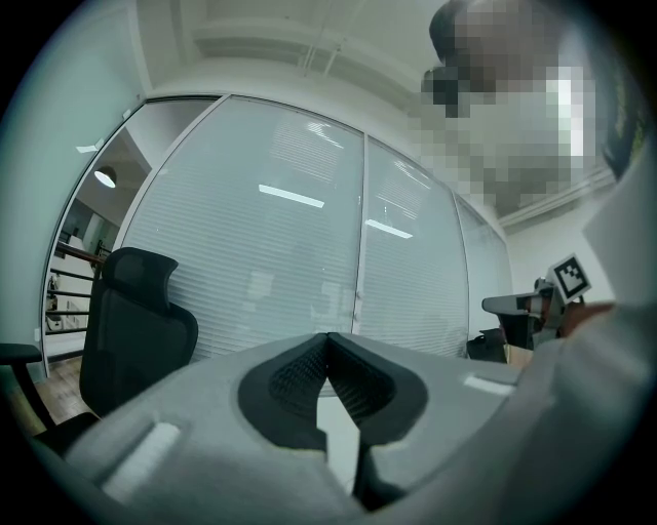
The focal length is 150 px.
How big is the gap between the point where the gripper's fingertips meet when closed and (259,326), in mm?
531

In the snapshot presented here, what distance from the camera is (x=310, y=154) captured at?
2.542 ft

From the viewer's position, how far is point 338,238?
71.1cm

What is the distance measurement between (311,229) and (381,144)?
1.03 meters

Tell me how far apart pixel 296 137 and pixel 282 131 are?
0.10m

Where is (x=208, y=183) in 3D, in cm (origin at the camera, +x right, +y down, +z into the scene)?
(-54.7, -35.2, 55.4)

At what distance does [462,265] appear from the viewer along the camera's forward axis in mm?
1073

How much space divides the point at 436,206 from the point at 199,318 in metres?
1.66

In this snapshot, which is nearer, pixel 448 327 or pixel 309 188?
pixel 309 188

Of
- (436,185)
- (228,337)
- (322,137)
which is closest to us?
(228,337)

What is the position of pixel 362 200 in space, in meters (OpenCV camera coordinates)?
(0.183, -0.332, 0.813)

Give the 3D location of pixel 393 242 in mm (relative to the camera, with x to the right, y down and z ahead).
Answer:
(356, -100, 823)

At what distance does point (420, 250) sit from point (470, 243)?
3.016ft

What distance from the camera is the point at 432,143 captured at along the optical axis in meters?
1.57

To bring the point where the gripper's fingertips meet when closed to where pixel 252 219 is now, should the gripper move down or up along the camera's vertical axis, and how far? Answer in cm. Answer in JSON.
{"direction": "up", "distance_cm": 22.2}

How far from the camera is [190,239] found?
19.32 inches

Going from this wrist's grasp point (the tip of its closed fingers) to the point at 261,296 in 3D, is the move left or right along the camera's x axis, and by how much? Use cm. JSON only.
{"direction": "left", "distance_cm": 26.6}

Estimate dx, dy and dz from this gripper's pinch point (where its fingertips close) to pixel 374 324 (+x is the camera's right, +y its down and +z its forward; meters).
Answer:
(0.198, 0.244, 0.562)

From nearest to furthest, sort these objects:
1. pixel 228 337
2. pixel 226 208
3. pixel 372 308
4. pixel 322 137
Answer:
pixel 228 337, pixel 226 208, pixel 372 308, pixel 322 137

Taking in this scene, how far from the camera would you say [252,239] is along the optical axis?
1.906ft

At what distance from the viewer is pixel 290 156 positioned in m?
0.73

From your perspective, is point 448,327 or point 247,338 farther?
point 448,327

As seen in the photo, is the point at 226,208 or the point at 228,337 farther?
the point at 226,208

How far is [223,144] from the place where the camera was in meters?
0.61

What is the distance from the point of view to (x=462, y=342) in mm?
898

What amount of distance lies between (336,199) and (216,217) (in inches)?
22.10

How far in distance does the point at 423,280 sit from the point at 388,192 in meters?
0.59
